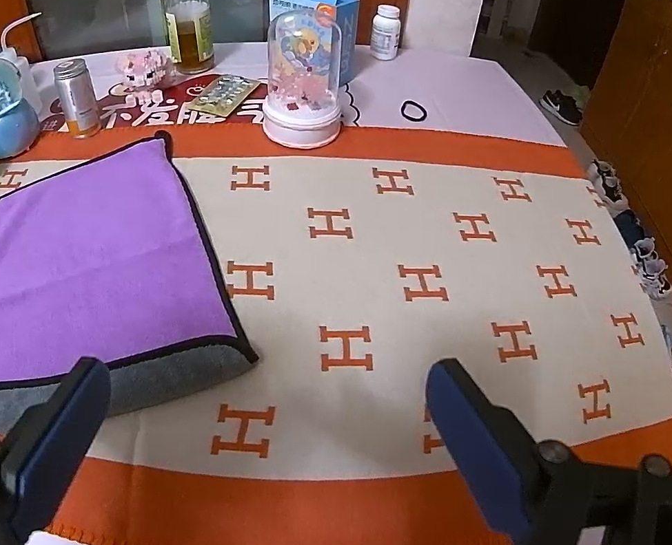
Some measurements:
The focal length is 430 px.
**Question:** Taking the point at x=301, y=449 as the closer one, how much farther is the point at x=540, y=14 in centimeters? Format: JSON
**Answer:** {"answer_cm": 234.6}

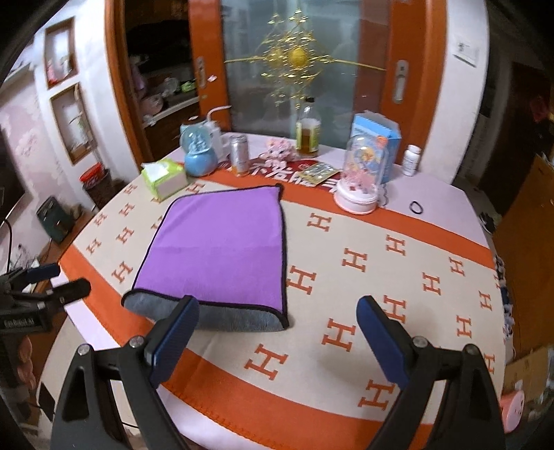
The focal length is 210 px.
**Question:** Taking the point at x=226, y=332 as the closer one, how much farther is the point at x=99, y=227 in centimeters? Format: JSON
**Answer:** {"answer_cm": 15.7}

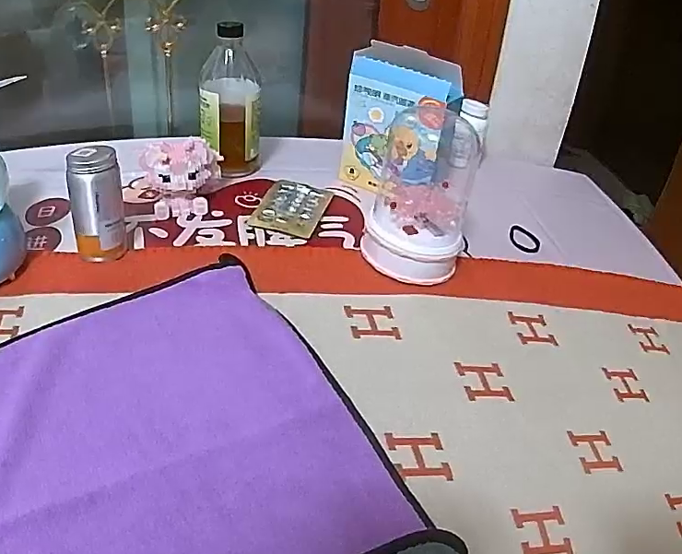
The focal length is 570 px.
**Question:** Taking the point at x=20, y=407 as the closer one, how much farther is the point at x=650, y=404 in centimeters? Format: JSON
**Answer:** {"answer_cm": 14.2}

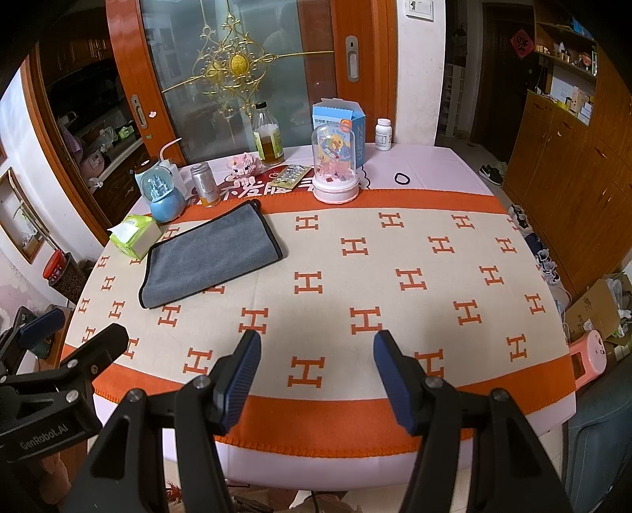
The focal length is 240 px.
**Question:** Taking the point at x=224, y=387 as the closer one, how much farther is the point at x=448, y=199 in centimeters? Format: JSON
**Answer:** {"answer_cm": 43.3}

